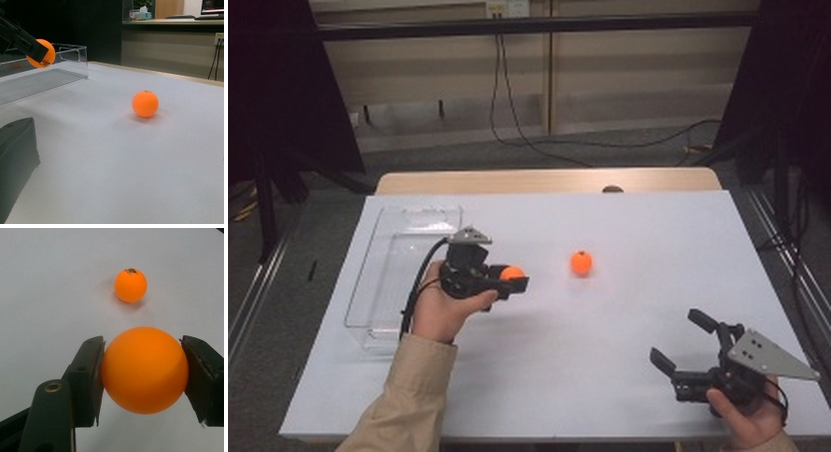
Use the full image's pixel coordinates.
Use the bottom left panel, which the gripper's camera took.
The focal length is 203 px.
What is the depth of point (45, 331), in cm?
20.7
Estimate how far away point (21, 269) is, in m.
0.242
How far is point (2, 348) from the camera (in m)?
0.186
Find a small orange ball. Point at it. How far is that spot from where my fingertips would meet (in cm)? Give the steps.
Where the fingertips would meet: pixel (140, 353), depth ≈ 11.4 cm
Small orange ball: pixel (145, 369), depth ≈ 7.0 cm
Ahead = object depth − fingertip depth = 7.0 − 11.4 = -4.4 cm
Right of the fingertips ≈ -0.2 cm
Down from the fingertips ≈ 0.3 cm
Distance = √(ahead² + right² + down²) = √((-4.4)² + (-0.2)² + 0.3²) = 4.4 cm
